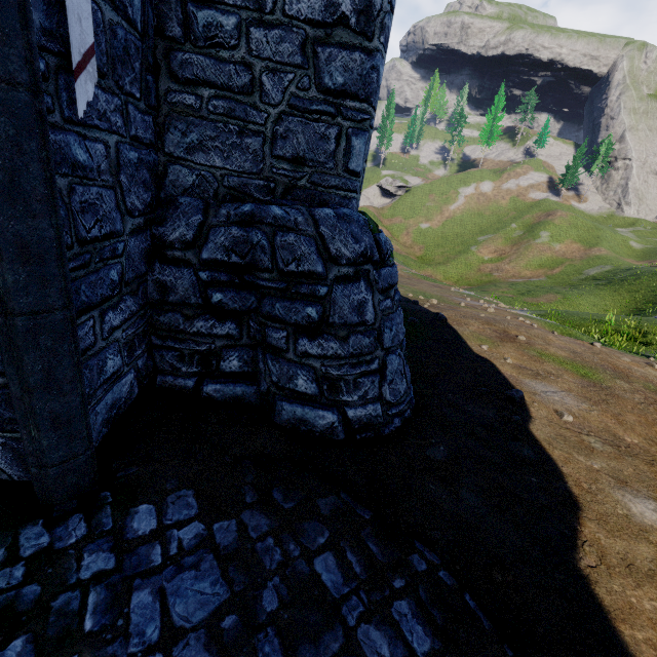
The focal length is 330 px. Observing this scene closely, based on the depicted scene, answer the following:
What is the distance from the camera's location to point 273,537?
2.99 meters

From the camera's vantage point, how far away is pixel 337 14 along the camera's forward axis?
3.76 m

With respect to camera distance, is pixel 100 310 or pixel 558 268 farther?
pixel 558 268

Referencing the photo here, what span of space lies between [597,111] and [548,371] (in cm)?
9696

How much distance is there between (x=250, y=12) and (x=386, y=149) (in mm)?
85322

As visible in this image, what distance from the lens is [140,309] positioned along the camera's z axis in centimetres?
417

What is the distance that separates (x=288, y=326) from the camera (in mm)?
4148

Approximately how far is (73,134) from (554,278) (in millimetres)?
55486

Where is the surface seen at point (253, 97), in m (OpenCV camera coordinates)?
(-0.92, -2.82, 4.00)

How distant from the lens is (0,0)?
5.54 ft

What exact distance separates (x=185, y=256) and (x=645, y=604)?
5.90 meters

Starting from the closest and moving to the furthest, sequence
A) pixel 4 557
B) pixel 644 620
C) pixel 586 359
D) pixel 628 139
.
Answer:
pixel 4 557
pixel 644 620
pixel 586 359
pixel 628 139

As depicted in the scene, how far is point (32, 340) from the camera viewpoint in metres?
2.30

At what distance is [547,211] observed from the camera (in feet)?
199

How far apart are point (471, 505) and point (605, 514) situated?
166 centimetres

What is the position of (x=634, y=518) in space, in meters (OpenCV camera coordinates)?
(3.59, 2.23, 3.85)

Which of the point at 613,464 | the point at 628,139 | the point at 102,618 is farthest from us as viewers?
the point at 628,139

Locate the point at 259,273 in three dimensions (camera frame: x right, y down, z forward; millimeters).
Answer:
(-883, -700, 4188)

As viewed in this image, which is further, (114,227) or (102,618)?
(114,227)

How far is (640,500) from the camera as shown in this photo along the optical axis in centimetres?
417

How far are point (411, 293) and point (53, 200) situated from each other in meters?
14.1

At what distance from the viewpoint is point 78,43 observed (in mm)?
2441

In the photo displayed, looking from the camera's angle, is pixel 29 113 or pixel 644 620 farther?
pixel 644 620
